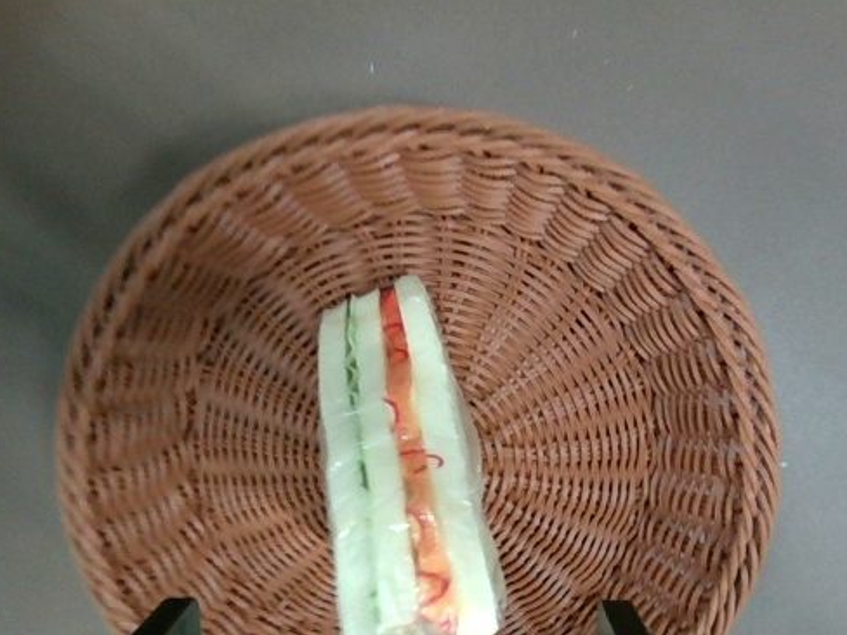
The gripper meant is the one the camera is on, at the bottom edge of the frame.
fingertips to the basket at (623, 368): right: 4 in, up: 2 in, forward: 6 in
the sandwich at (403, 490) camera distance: 9 in
